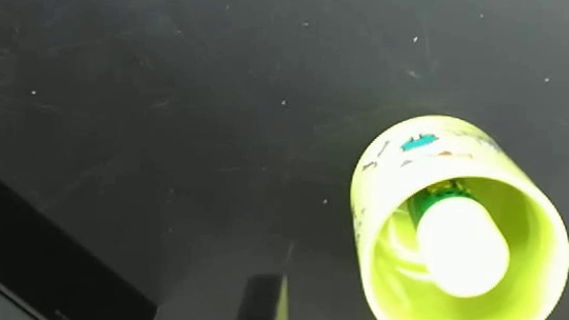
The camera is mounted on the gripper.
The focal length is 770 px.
<question>Camera-to-mug at (413, 150) range, in mm? Tell me briefly.</question>
<answer>340 millimeters or so.</answer>
<question>how about the point at (169, 36), is it farther than 220 millimeters from the camera
Write 1 for yes and 0 for no.</question>
<answer>1</answer>
<question>does the camera sit more than 730 millimeters from the point at (419, 301)
Write 1 for yes and 0 for no.</question>
<answer>0</answer>
<question>Which object has the greater depth, the point at (202, 172) or the point at (520, 212)? Tell me briefly.</question>
<answer>Looks like the point at (202, 172).</answer>
